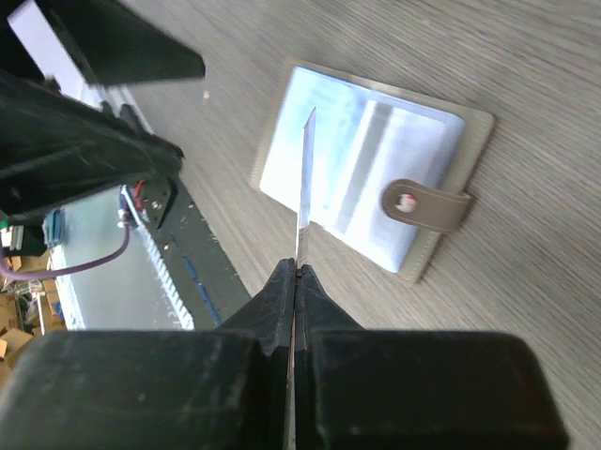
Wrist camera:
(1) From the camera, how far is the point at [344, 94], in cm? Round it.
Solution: ~23 cm.
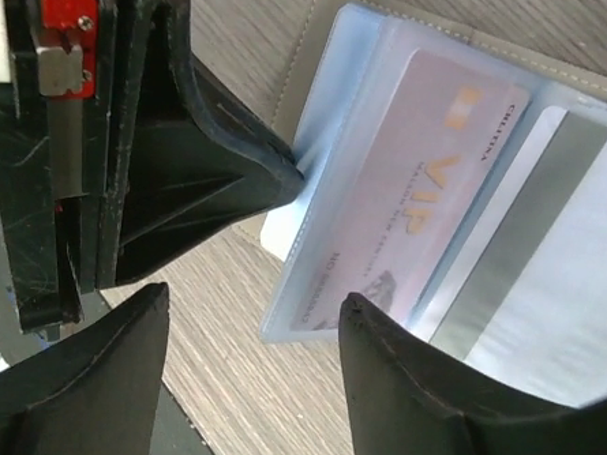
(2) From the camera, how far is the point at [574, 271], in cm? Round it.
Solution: ~16 cm.
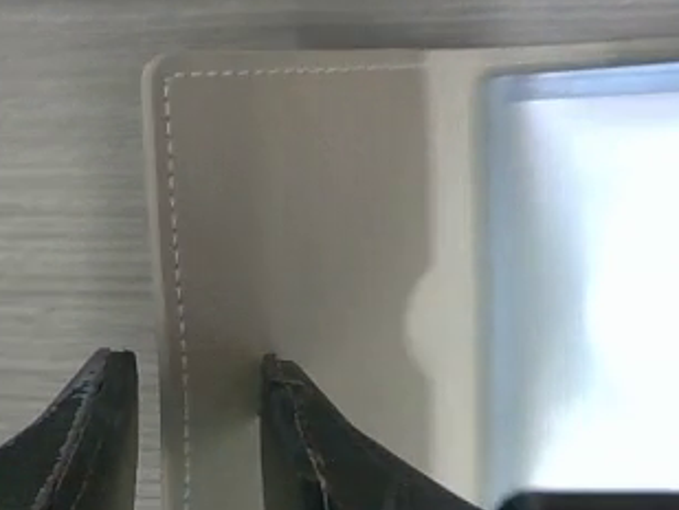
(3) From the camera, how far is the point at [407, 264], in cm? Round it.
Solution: ~18 cm.
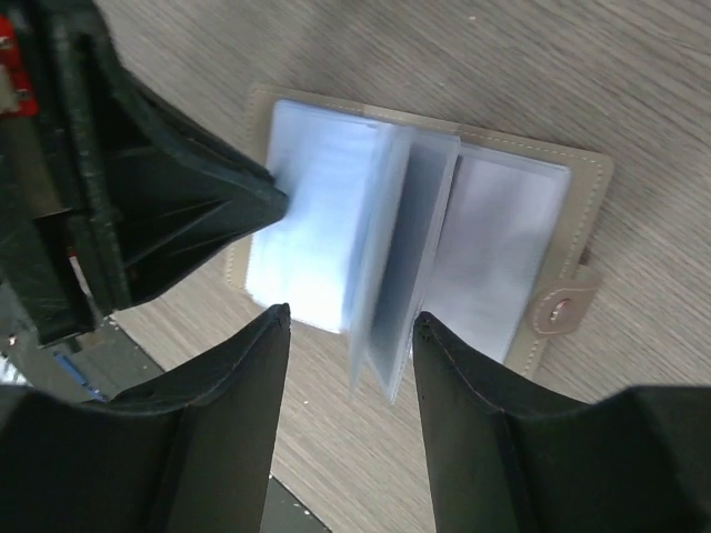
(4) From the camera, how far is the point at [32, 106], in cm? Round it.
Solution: ~9 cm.
